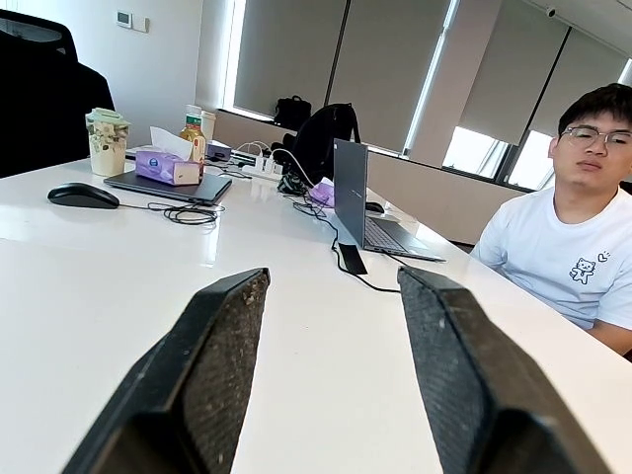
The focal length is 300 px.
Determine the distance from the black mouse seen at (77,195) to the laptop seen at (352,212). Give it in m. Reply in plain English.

Measured point to point, the black mouse seen at (77,195) and the laptop seen at (352,212) are 0.563 m apart.

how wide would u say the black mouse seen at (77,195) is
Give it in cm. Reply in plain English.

In reality, the black mouse seen at (77,195) is 4.5 cm wide.

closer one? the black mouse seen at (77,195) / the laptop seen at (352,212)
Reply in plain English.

Comparing the black mouse seen at (77,195) with the laptop seen at (352,212), the nearer to the camera is the black mouse.

